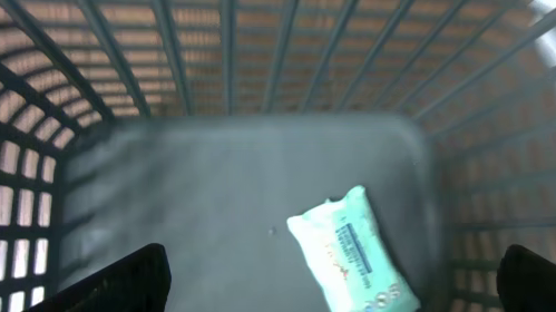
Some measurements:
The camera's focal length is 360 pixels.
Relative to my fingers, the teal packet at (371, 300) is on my right.
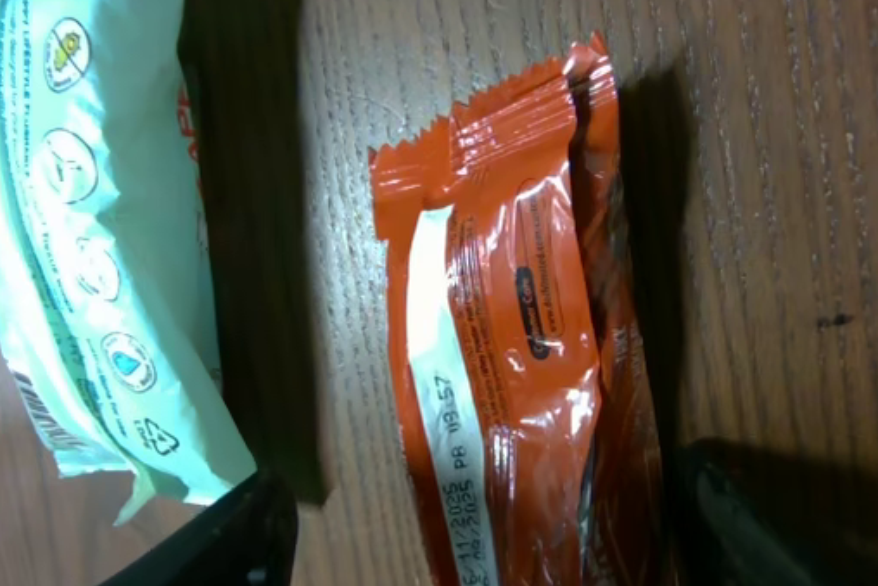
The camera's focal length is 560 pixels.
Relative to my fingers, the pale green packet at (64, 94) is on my left.
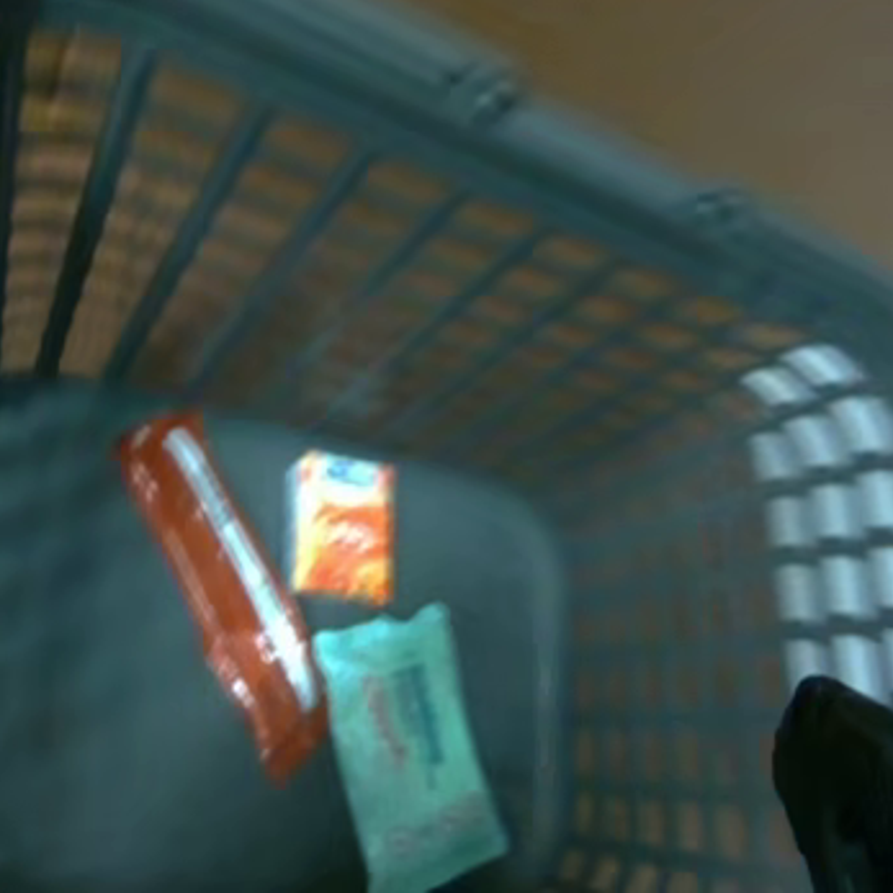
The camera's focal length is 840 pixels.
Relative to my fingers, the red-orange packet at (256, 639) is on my left.
